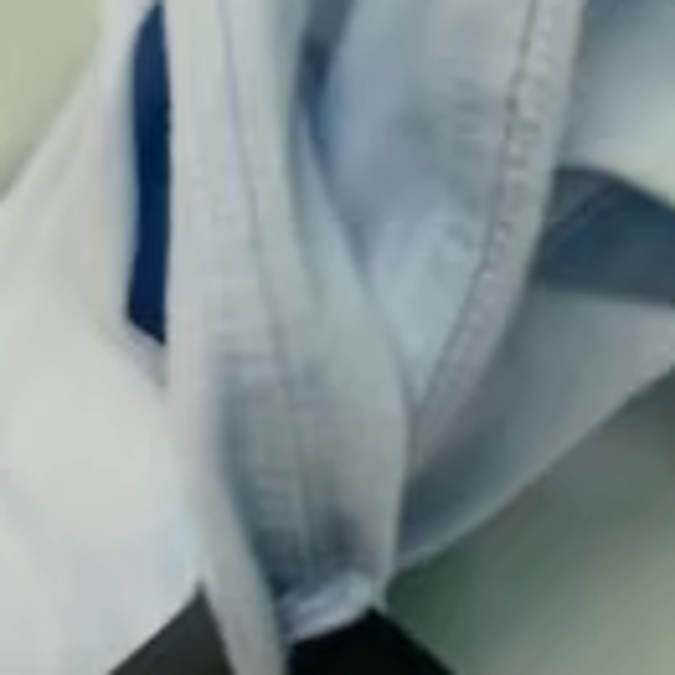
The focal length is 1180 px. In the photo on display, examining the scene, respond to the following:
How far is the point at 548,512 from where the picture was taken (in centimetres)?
17.5

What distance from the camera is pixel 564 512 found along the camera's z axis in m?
0.17

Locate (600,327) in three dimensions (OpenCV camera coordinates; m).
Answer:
(0.038, -0.001, 0.176)

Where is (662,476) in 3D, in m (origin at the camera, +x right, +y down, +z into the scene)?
(0.047, 0.020, 0.174)

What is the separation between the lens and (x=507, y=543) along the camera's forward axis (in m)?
0.18

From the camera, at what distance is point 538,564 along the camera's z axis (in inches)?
7.05

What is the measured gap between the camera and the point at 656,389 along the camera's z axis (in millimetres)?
178

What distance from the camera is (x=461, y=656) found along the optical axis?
0.619 ft

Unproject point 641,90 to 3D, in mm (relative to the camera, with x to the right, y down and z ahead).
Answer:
(40, -32, 158)

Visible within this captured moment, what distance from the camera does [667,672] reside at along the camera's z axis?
6.74 inches

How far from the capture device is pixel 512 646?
0.18m

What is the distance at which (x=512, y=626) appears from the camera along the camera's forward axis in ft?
0.60

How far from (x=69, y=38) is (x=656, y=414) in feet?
0.45

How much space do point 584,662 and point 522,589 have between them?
0.01 metres
